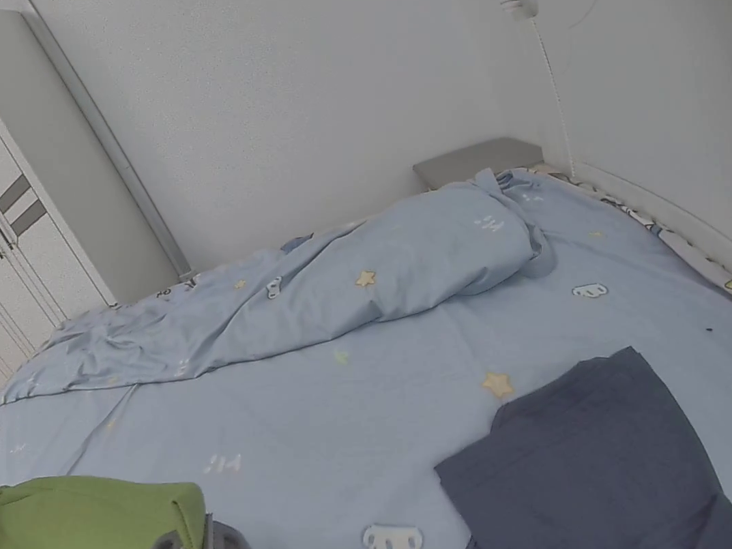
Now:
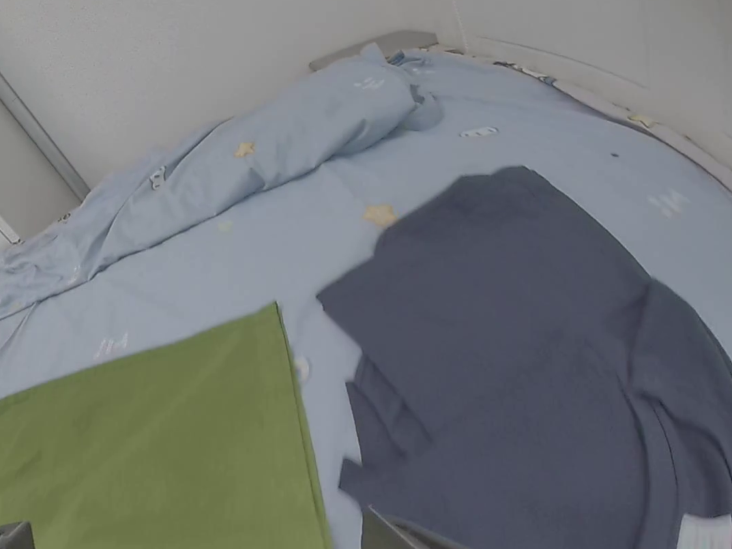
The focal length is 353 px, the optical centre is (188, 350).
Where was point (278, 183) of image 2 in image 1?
[395, 317]
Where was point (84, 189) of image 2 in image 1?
[184, 265]
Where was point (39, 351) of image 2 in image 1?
[141, 443]
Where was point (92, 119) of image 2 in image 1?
[199, 197]
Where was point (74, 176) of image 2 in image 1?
[174, 248]
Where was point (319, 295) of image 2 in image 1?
[436, 467]
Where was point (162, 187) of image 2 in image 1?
[278, 299]
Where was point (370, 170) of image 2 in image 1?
[488, 322]
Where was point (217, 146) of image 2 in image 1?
[336, 267]
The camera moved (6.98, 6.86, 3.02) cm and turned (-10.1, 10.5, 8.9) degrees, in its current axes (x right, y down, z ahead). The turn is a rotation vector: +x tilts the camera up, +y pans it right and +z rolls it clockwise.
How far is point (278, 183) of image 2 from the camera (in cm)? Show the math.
Match in image 1: (395, 317)
Lens distortion: too large to triangulate
Estimated depth ≈ 48.4 cm
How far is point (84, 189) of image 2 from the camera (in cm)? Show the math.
Match in image 1: (184, 265)
Lens distortion: too large to triangulate
Estimated depth ≈ 159.4 cm
